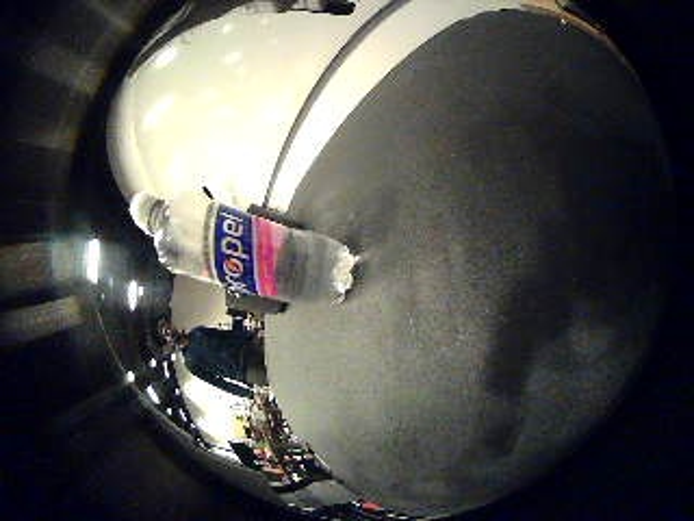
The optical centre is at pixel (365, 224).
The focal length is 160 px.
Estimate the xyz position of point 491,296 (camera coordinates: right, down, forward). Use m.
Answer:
(0.060, 0.039, 0.073)

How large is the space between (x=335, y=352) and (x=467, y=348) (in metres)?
0.15

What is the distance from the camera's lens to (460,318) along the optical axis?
8.0cm

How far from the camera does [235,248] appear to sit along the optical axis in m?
0.09

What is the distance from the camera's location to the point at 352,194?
0.768 ft

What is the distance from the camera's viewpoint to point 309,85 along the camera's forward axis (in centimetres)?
38.6

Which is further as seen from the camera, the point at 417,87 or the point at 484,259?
the point at 417,87

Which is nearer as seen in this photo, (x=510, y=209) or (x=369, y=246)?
(x=510, y=209)

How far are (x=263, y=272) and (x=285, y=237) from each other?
3.4cm

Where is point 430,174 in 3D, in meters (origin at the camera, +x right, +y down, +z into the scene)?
(0.044, -0.042, 0.136)

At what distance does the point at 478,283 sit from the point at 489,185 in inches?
2.41

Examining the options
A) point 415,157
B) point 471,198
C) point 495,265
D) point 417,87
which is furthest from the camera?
point 417,87

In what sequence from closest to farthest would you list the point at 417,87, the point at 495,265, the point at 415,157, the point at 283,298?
the point at 495,265 → the point at 283,298 → the point at 415,157 → the point at 417,87

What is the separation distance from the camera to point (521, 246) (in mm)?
68

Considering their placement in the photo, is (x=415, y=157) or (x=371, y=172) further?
(x=371, y=172)

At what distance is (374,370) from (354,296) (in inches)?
2.87

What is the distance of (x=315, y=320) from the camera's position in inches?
8.10

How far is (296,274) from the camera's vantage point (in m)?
0.12

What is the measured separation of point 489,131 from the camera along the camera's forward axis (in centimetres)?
10.1

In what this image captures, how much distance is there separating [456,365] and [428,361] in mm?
20

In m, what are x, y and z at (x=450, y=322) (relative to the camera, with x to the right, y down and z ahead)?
(0.042, 0.059, 0.084)

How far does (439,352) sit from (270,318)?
23.93 inches

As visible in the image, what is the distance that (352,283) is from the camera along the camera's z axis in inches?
6.62
